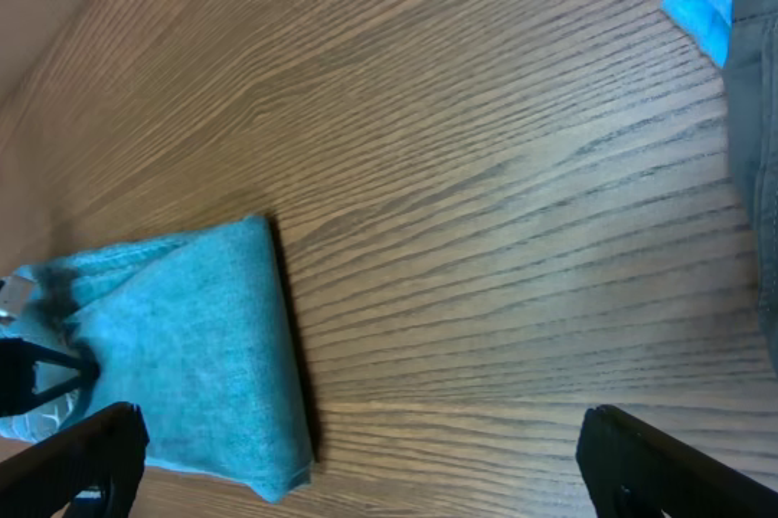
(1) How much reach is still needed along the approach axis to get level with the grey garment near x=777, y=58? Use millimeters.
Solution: 82
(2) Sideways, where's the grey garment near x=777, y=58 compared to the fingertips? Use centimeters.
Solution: 13 to the right
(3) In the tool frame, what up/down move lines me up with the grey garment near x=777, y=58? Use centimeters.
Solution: 7 up
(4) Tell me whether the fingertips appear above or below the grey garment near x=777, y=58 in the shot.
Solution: below
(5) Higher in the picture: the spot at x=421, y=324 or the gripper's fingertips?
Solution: the spot at x=421, y=324
